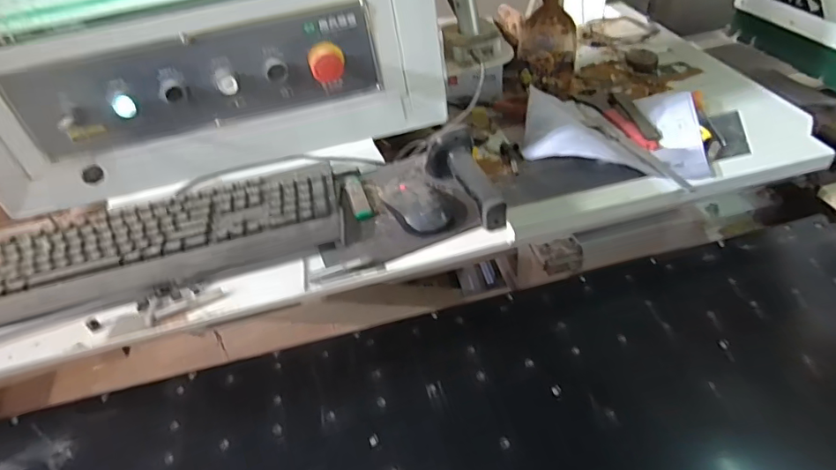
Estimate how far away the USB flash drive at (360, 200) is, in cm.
66.5
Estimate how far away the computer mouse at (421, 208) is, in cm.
63.7
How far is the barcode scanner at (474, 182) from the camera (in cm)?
62.1
